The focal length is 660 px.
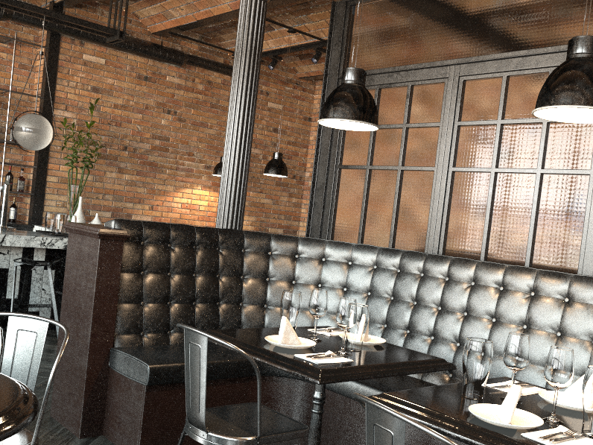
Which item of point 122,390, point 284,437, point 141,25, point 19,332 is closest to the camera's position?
point 19,332

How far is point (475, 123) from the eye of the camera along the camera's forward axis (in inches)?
168

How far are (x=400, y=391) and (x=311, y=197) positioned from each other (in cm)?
317

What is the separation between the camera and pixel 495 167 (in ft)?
13.5

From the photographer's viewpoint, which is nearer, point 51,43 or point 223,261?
point 223,261

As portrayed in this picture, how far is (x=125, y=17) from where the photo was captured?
659cm

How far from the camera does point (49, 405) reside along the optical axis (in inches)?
161

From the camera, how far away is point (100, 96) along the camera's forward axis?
8261 millimetres

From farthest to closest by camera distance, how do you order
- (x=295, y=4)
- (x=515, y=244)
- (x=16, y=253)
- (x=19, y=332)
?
1. (x=295, y=4)
2. (x=16, y=253)
3. (x=515, y=244)
4. (x=19, y=332)

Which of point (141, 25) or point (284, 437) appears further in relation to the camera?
point (141, 25)

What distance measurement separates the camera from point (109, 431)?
3600mm

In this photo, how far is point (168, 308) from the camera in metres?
3.93

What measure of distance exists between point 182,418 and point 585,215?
247 cm

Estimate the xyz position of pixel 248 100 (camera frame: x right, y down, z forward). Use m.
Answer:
(-0.35, -0.88, 4.81)

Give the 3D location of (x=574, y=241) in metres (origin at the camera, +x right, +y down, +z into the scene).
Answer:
(1.57, 0.11, 3.71)

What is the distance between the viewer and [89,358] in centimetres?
357

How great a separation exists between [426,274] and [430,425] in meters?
1.90

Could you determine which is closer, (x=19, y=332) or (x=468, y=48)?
(x=19, y=332)

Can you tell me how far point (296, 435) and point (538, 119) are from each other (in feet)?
7.91

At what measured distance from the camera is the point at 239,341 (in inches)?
115

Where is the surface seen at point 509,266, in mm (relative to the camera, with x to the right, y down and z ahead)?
(1143, 236, 3529)

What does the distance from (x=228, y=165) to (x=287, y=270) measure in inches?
38.2

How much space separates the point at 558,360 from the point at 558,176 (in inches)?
77.7
